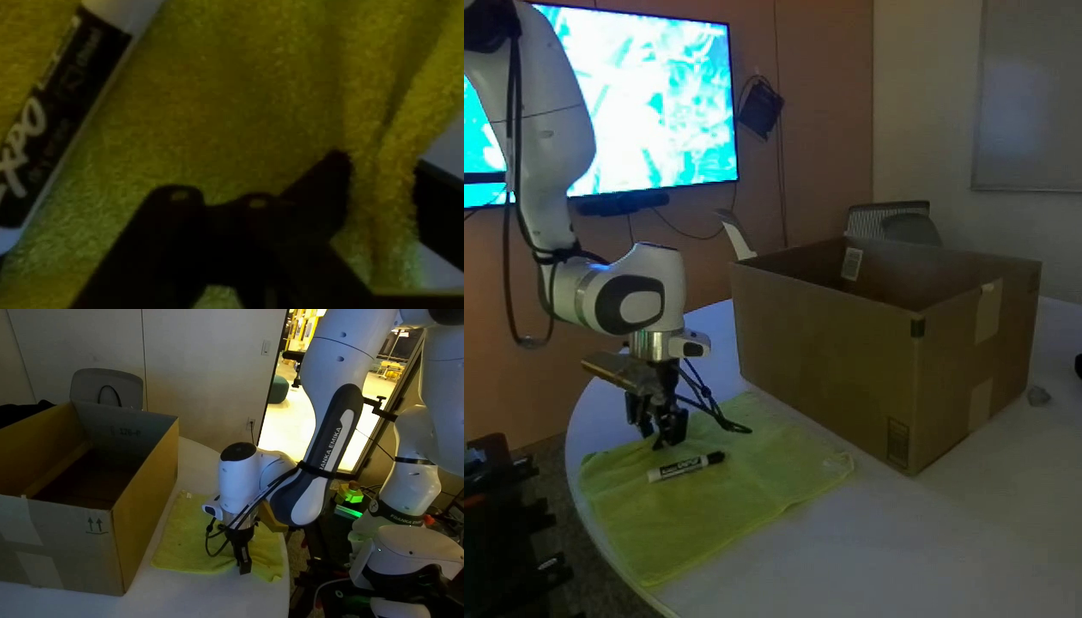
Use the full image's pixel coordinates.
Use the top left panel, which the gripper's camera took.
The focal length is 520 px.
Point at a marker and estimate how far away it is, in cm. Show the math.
Pixel: (46, 127)
Endpoints: (11, 126), (65, 157)
Size in pixels = sqrt((65 - 11)^2 + (157 - 126)^2) = 62 px
True size: about 1.7 cm
Distance from the camera = focal length * true size / size in pixels = 520 * 1.7 / 62 = 14.3 cm
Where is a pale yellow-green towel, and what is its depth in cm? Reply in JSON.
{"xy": [240, 21], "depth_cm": 15.1}
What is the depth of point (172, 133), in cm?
15.6
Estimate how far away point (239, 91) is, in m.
0.16
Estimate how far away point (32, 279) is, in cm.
16.1
